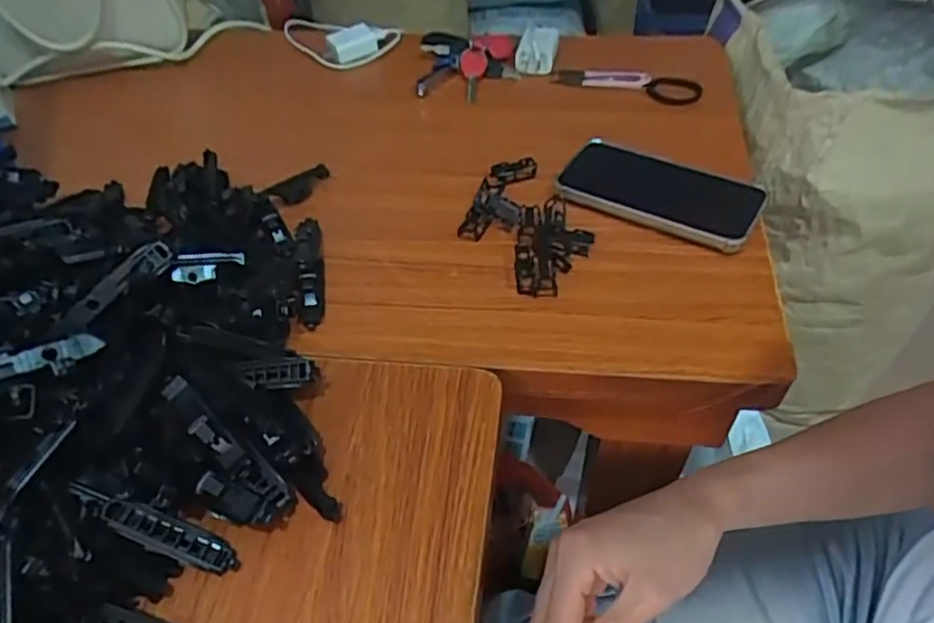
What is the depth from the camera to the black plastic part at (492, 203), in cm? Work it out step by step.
Edges: (522, 158), (479, 240)
True size across the line of sight ≈ 8.0 cm
Size in pixels = √((522 - 479)² + (240 - 158)²) = 93 px
Focal length ≈ 640 px
Distance from the camera = focal length × true size / size in pixels = 640 × 8.0 / 93 = 55.1 cm
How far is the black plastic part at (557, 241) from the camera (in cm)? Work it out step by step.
Edges: (555, 194), (555, 296)
True size across the line of sight ≈ 8.3 cm
Size in pixels = 296 - 194 = 102 px
Distance from the camera = focal length × true size / size in pixels = 640 × 8.3 / 102 = 52.1 cm
